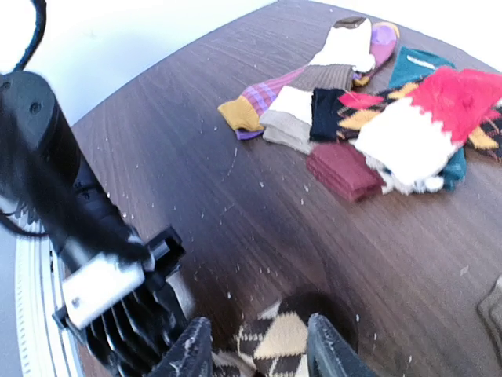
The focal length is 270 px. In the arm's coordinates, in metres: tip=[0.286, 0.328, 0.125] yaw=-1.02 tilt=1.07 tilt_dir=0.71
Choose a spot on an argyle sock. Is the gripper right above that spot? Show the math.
Argyle sock: at (271, 342)
Where the gripper would land: (295, 340)
Gap right in the image ≈ -0.017 m
Gap up in the image ≈ 0.000 m
Image right, in the arm's axes = (cos(yaw), sin(yaw)) = (cos(-1.02), sin(-1.02)) = (0.523, -0.852)
Image up, in the arm's axes = (-sin(yaw), cos(yaw)) = (0.852, 0.523)
Move = gap right * image right + gap up * image up = -0.017 * (0.523, -0.852) + 0.000 * (0.852, 0.523) = (-0.009, 0.014) m
Target = tip + move = (0.286, 0.328) + (-0.009, 0.014) = (0.277, 0.342) m
Distance to move = sqrt((-0.009)^2 + 0.014^2) = 0.017 m
Lined up (within 0.02 m)? 0.017 < 0.02, so yes
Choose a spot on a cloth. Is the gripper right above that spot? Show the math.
Cloth: at (339, 166)
Where the gripper would land: (295, 340)
Gap right in the image ≈ 0.053 m
Gap up in the image ≈ 0.148 m
Image right, in the arm's axes = (cos(yaw), sin(yaw)) = (cos(-1.02), sin(-1.02)) = (0.523, -0.852)
Image up, in the arm's axes = (-sin(yaw), cos(yaw)) = (0.852, 0.523)
Move = gap right * image right + gap up * image up = 0.053 * (0.523, -0.852) + 0.148 * (0.852, 0.523) = (0.154, 0.032) m
Target = tip + move = (0.286, 0.328) + (0.154, 0.032) = (0.440, 0.360) m
Distance to move = sqrt(0.154^2 + 0.032^2) = 0.157 m
Lined up (within 0.02 m)? 0.157 >= 0.02, so no
